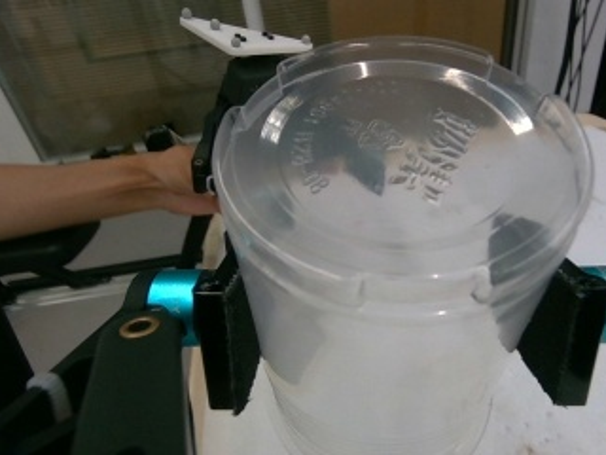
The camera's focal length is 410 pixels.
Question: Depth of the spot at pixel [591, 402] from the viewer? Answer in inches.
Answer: 8.6 inches

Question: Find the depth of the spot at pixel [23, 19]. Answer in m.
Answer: 1.798 meters

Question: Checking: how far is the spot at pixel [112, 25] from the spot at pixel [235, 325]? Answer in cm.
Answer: 212.1 centimeters

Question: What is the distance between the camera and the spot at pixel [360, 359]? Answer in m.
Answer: 0.071 meters

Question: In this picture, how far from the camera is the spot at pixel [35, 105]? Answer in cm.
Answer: 200.5 centimeters

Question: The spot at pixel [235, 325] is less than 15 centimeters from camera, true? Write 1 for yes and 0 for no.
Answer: 1

